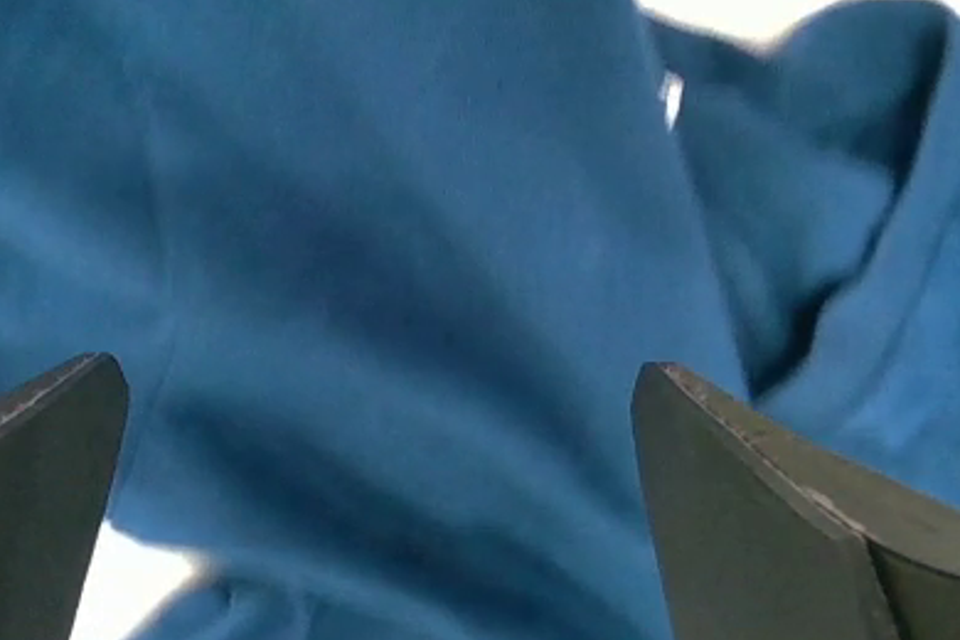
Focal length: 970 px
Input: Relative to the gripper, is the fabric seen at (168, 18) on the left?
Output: Yes.
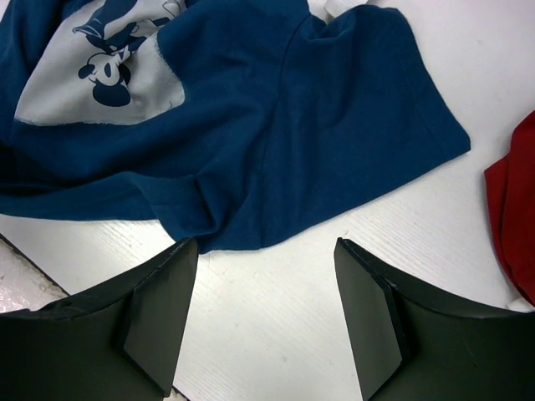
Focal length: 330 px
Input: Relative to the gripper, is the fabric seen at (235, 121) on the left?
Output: Yes.
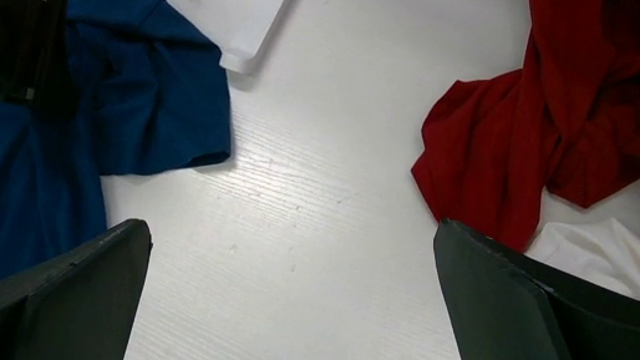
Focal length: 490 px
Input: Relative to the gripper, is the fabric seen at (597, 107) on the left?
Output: No.
